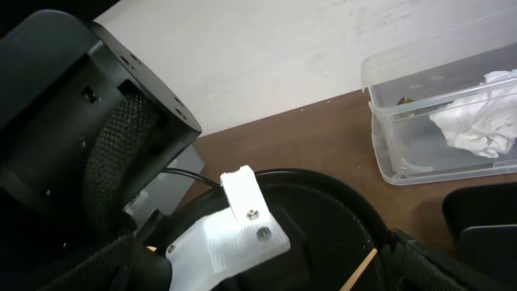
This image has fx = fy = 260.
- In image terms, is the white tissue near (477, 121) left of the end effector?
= No
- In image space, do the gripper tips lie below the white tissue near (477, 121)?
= Yes
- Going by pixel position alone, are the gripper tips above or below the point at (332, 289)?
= Above
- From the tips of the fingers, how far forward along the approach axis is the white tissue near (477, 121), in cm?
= 17.6
